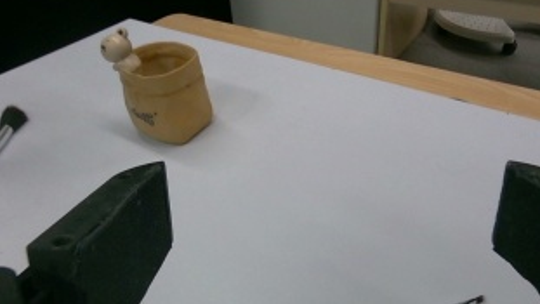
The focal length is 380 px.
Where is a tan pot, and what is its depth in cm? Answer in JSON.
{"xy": [164, 87], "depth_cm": 33.0}
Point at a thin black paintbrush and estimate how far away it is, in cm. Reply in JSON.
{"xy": [13, 118], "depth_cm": 41.0}
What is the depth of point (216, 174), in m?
0.335
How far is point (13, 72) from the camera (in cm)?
52.1
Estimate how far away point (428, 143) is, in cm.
35.0
